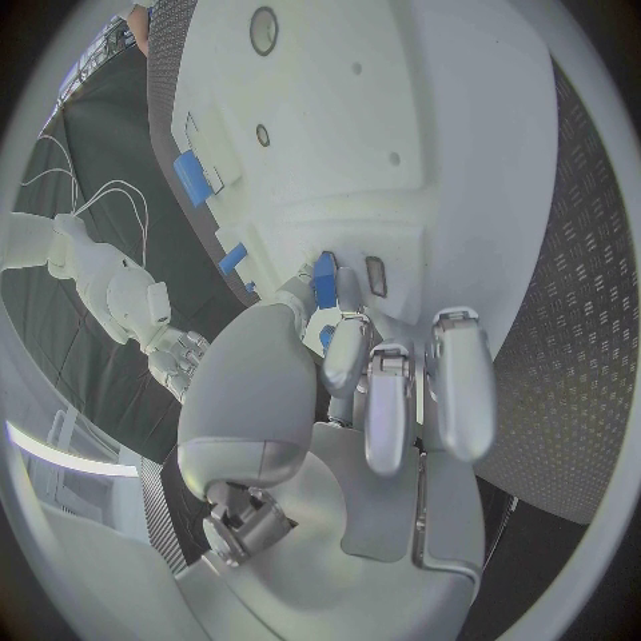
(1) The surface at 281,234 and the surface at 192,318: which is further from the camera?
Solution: surface at 192,318
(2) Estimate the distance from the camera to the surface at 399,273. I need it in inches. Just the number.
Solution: 3.5
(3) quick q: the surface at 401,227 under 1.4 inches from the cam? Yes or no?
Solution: No
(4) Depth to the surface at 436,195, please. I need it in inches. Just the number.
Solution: 2.3
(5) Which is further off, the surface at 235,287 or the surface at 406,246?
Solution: surface at 235,287
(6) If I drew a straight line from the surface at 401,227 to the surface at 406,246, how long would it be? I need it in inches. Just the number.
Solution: 0.3
